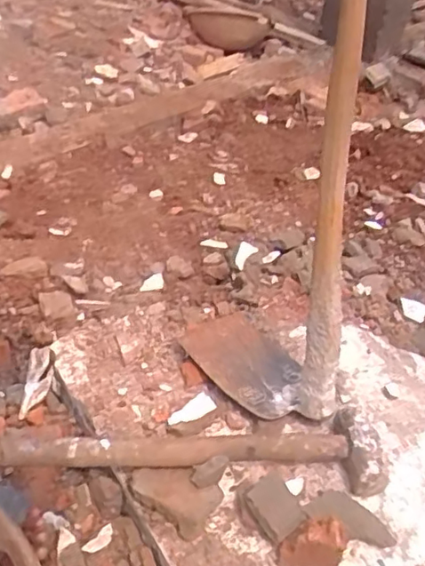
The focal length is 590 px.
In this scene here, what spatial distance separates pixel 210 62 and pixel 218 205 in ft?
3.855

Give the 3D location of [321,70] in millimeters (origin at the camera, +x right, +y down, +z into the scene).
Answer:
(446, -866, 2409)

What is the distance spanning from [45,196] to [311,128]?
1.010 meters

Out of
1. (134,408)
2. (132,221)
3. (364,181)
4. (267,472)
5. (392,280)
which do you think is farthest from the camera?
(364,181)

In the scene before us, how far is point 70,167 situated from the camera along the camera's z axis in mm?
1672

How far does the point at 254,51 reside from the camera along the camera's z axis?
8.961 feet

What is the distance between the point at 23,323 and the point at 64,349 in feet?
0.367

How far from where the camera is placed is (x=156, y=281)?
1.268 m

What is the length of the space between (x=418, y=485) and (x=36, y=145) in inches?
54.06

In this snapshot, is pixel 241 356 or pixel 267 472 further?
pixel 241 356

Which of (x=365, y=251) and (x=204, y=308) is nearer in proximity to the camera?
(x=204, y=308)

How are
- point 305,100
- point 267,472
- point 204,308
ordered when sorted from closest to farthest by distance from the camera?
point 267,472 < point 204,308 < point 305,100

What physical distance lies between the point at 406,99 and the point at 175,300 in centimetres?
171.7

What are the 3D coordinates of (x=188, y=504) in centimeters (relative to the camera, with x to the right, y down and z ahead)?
(-3.1, 28.3, 75.2)

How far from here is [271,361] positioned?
1021 mm

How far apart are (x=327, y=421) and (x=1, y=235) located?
866 millimetres

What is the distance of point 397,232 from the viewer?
4.808ft

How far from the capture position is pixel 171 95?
7.013 feet

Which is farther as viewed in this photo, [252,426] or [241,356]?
[241,356]

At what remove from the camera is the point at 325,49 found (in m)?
2.578

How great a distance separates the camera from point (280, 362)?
1.026m

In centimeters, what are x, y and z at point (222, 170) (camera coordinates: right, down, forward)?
(3.1, -32.3, 170.3)

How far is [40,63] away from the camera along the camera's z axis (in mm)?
2160
